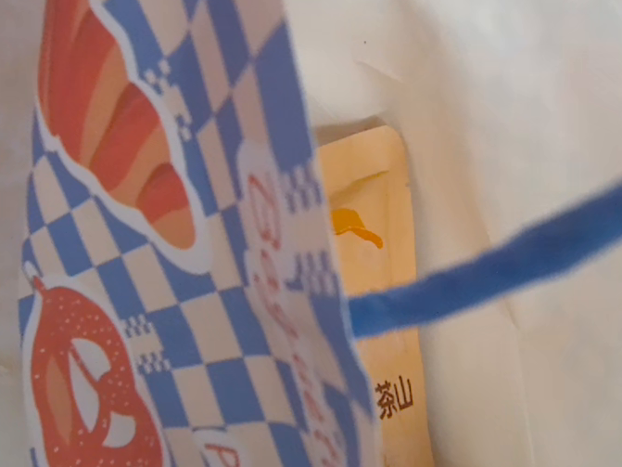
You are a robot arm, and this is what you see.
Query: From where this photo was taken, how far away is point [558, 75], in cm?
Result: That's 17.1 centimeters.
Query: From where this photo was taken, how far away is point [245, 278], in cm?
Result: That's 9.5 centimeters.
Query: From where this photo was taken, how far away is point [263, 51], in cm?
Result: That's 6.7 centimeters.
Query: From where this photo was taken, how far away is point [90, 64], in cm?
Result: That's 11.2 centimeters.
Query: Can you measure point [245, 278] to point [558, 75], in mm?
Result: Somewhere around 120 millimeters.
